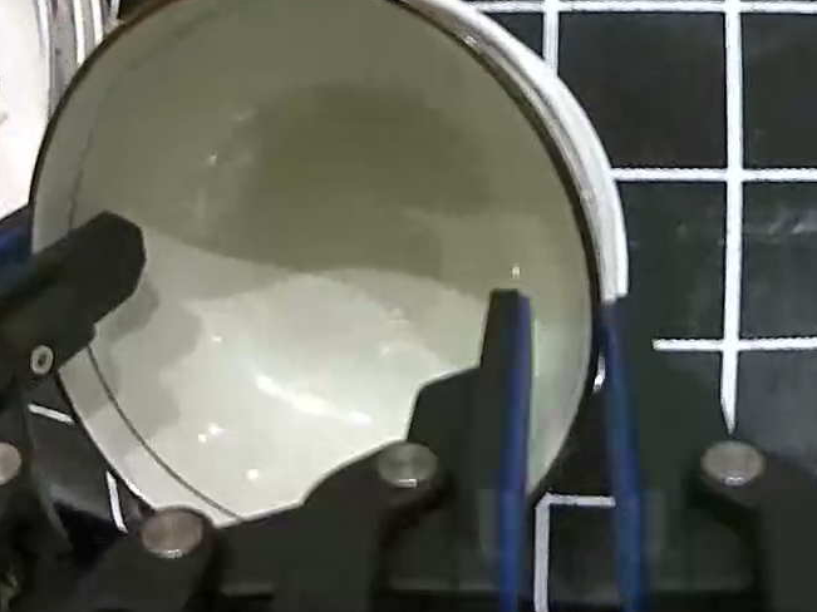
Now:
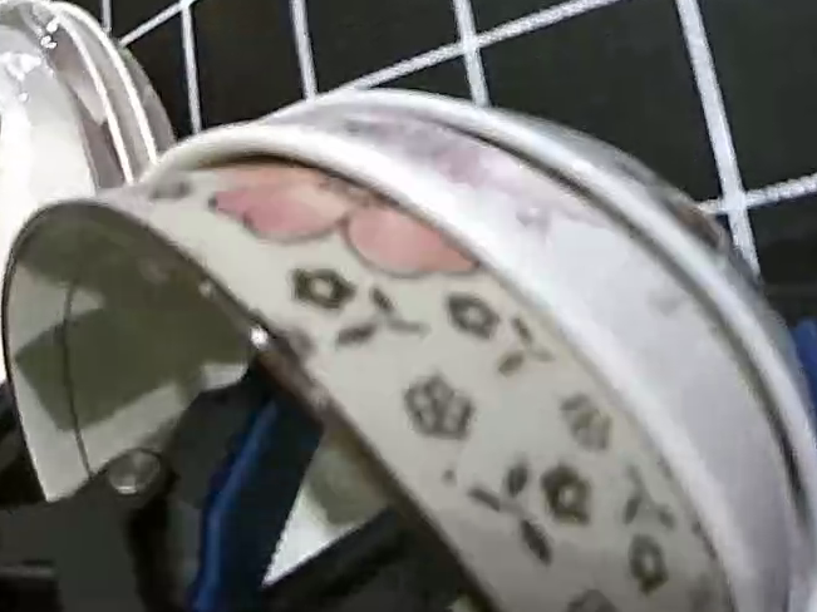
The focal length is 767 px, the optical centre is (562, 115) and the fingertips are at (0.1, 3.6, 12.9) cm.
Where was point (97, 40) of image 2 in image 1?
out of view
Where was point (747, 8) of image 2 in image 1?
[591, 44]
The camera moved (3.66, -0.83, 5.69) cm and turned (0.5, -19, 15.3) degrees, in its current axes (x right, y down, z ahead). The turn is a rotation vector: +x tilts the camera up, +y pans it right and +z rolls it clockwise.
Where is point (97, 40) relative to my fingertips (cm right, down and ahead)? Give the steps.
Match in image 1: out of view, so can't triangulate
Depth by eye ≈ 19.6 cm
Right of the camera ≈ -13.7 cm
Down from the camera ≈ -2.2 cm
Offset = (right, down, depth) - fingertips = (-13.7, -2.2, 19.6) - (0.1, 3.6, 12.9) = (-13.8, -5.8, 6.7) cm
If I closed now, would that point be between the fingertips? no
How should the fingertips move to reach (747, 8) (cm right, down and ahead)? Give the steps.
Match in image 1: (591, 44)
Lens distortion: small
Without the rotation = (591, 44) rotated by (-0.5, 19, -15.3) degrees = (834, 5)
Disparity in x = 834 - 747 = 87 px
Pixels from centre = 834 - 562 = 272 px
Depth = (focal length · move right - pixels from centre · move ahead) / disparity = (767 · 3.66 - 272 · 5.69) / 87 = (2807.22 - 1547.68) / 87 = 1259.54 / 87 = 14.5 cm
Right of the camera = (x - centre x) · depth / focal length = (747 - 562) · 14.5 / 767 = 3.5 cm
Down from the camera = (y - centre y) · depth / focal length = (8 - 115) · 14.5 / 767 = -2.0 cm
Offset = (right, down, depth) - fingertips = (3.5, -2.0, 14.5) - (0.1, 3.6, 12.9) = (3.4, -5.6, 1.6) cm
If I closed now, would that point be between the fingertips? no
